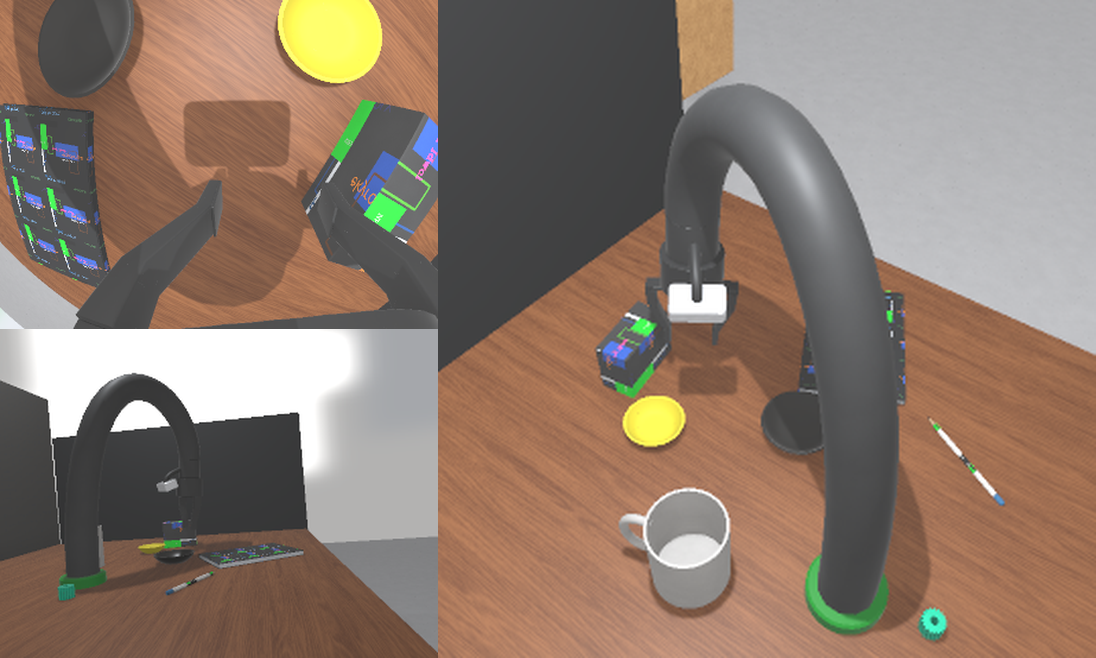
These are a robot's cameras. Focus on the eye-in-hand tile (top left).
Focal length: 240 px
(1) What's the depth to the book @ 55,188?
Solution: 205 millimeters.
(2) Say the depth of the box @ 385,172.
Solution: 105 millimeters.
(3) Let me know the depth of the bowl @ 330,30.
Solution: 142 millimeters.
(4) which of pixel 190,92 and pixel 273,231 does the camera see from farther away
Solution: Pixel 273,231.
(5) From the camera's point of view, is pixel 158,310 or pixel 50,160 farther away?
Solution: Pixel 158,310.
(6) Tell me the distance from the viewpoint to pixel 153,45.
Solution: 164 millimeters.
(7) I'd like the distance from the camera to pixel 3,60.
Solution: 176 millimeters.
